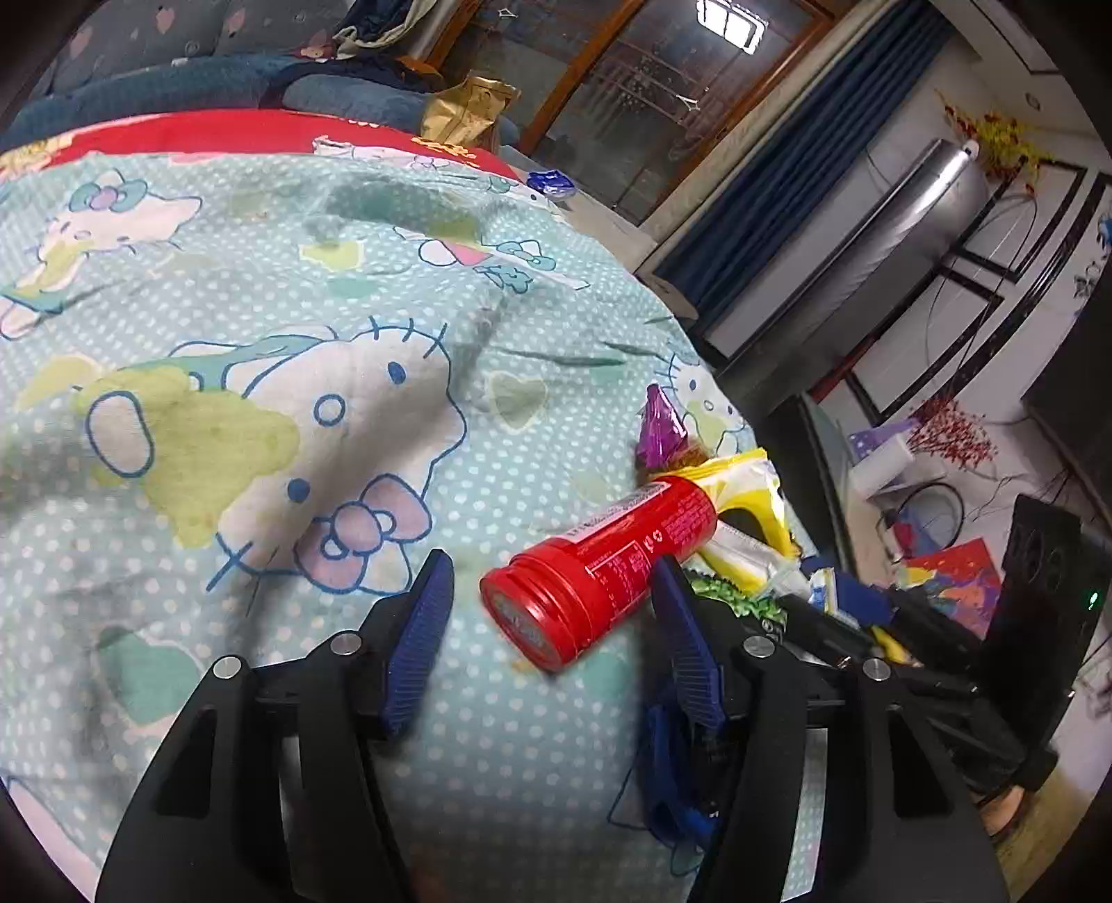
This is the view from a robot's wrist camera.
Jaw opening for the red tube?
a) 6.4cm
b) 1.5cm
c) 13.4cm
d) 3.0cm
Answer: d)
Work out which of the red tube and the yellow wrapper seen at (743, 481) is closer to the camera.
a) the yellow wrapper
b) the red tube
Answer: b)
